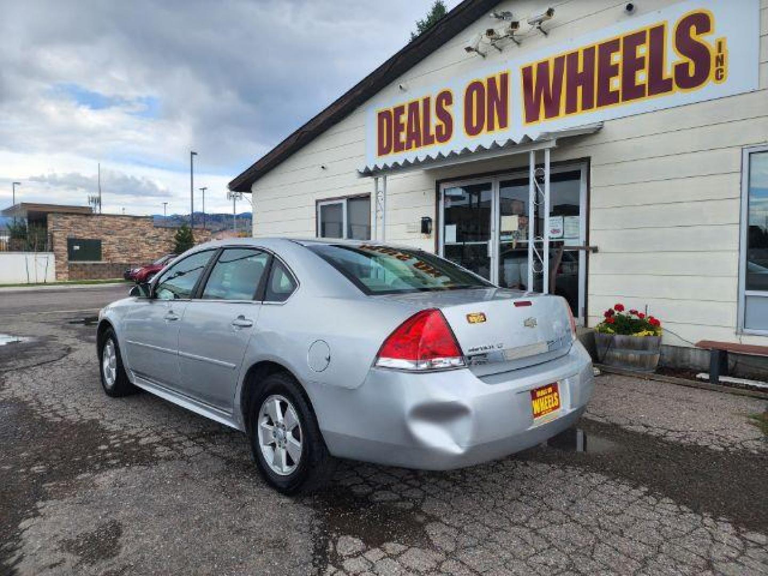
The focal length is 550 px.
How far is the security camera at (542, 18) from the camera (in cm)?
707.0
